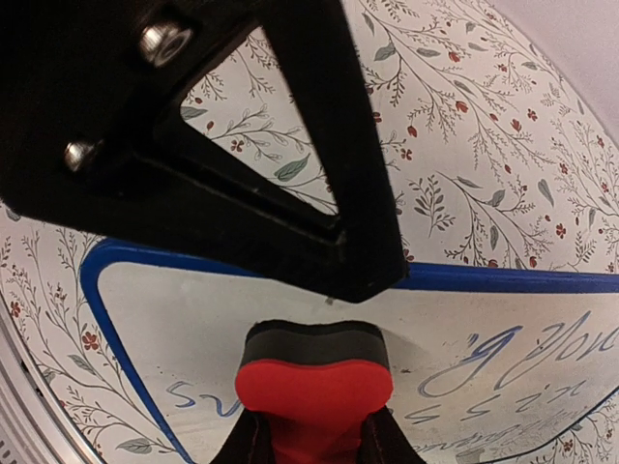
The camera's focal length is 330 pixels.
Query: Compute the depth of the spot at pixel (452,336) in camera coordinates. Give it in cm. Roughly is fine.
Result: 9 cm
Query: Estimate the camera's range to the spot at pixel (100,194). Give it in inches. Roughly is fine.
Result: 2 in
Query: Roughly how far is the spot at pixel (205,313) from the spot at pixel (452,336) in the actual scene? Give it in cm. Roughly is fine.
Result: 7 cm
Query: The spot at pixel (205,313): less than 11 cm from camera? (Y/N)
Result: Y
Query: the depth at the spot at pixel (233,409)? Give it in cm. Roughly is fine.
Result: 12 cm
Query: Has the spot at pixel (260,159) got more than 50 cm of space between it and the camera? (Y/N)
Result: N
